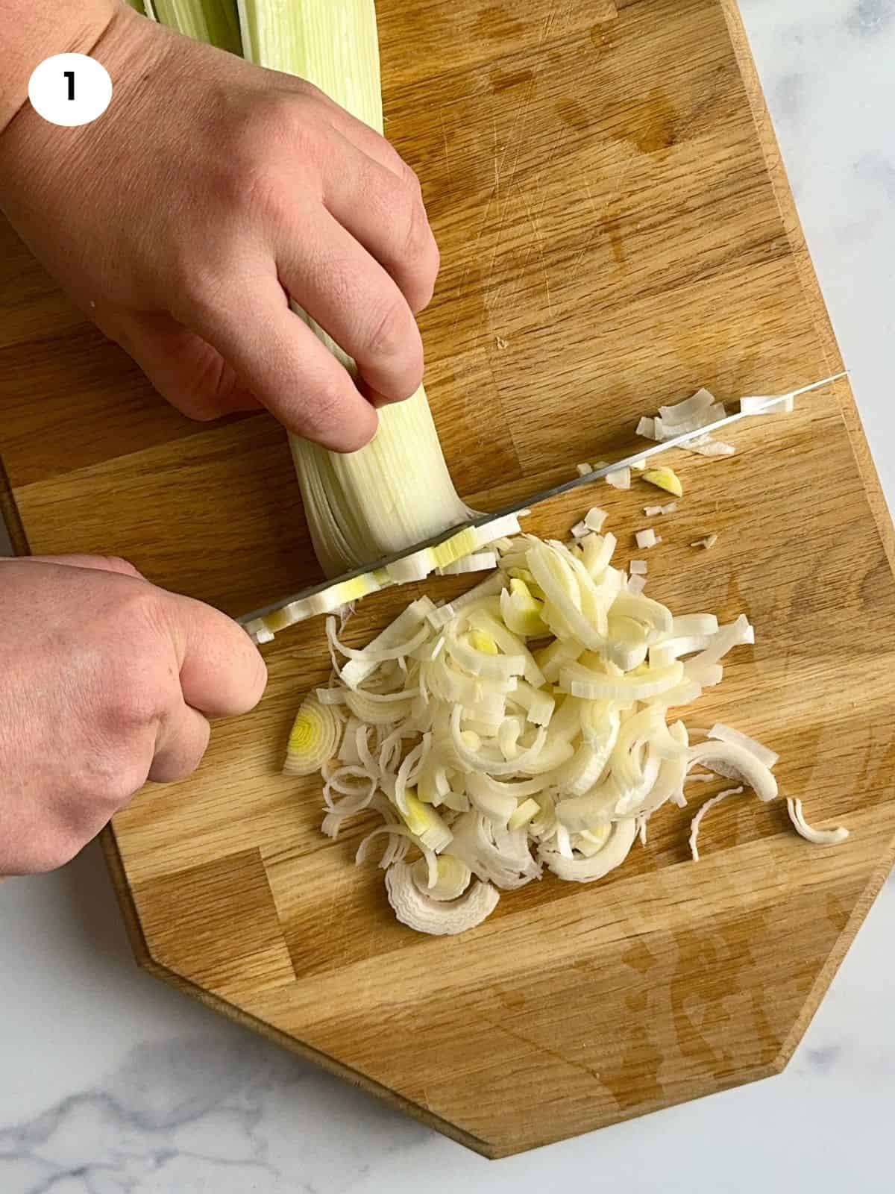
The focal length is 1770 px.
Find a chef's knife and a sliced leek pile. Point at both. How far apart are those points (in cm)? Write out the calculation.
Chef's knife: pixel (519, 507), depth ≈ 54.9 cm
Sliced leek pile: pixel (524, 728), depth ≈ 56.1 cm
Gap in the image plane ≈ 7.0 cm
Depth gap = 56.1 - 54.9 = 1.2 cm
Straight-line distance = √(gap in the image plane² + depth gap²) = √(7.0² + 1.2²) = 7.1 cm
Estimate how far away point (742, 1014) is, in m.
0.56
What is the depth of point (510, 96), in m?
0.57
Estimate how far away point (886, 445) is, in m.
0.64
